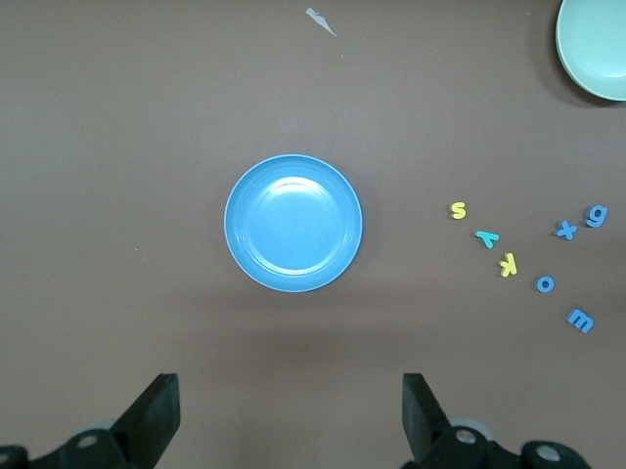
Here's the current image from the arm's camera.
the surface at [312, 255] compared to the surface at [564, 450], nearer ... The surface at [564, 450]
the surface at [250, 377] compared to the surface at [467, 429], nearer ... The surface at [467, 429]
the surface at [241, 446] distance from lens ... 60.2 centimetres
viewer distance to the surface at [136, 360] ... 58.9 centimetres
